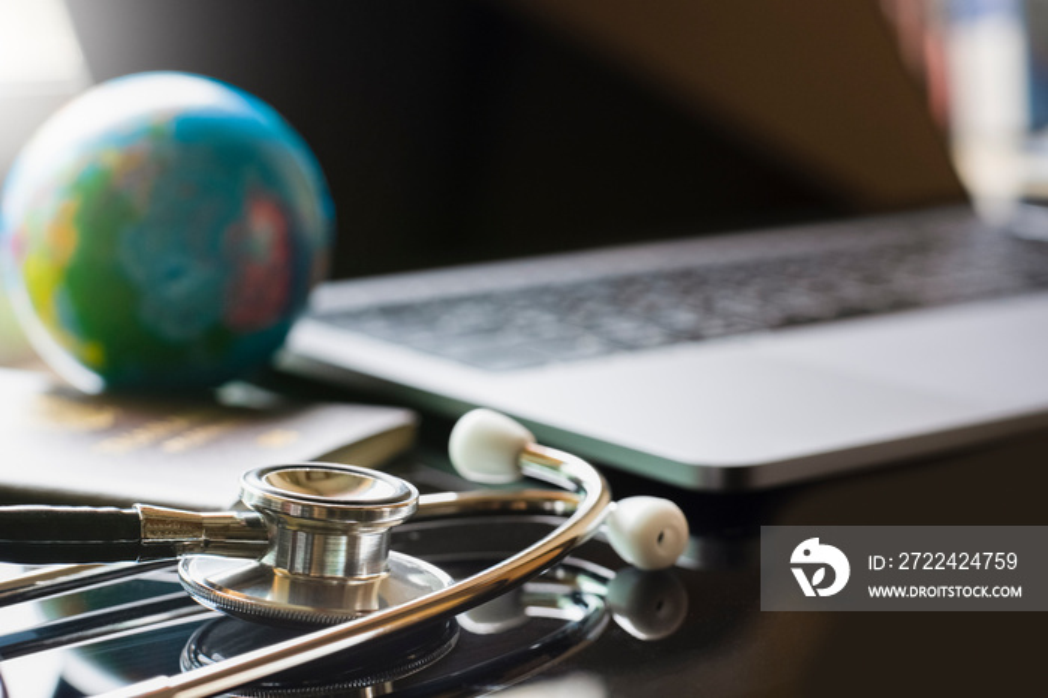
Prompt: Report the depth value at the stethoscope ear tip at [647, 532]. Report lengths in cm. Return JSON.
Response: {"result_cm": 31.9}

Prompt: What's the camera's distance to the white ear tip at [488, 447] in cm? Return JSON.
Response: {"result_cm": 35.3}

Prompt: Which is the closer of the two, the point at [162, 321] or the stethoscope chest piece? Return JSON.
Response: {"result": "stethoscope chest piece"}

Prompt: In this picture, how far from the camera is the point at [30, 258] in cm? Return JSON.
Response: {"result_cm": 41.4}

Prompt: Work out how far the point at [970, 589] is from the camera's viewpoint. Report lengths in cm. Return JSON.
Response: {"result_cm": 32.4}

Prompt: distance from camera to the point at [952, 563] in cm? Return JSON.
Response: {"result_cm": 33.2}

